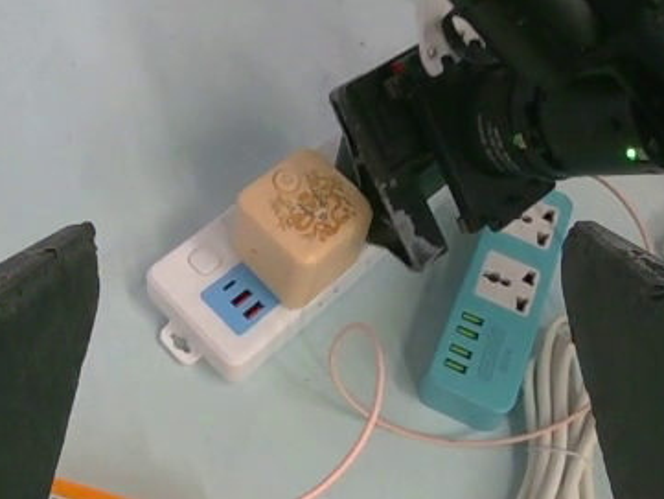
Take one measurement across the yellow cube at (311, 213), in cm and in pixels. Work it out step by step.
Physical size: about 6.9 cm
Endpoints: (253, 269), (346, 180)
Apparent size = sqrt((346 - 253)^2 + (269 - 180)^2) = 129 px
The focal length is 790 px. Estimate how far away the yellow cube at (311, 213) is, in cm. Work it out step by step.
Depth = focal length * physical size / apparent size = 790 * 6.9 / 129 = 42.3 cm
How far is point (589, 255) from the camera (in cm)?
13.4
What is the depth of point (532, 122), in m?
0.318
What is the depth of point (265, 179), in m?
0.420
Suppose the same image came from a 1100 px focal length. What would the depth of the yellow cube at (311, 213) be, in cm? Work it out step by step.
Depth = focal length * physical size / apparent size = 1100 * 6.9 / 129 = 58.8 cm
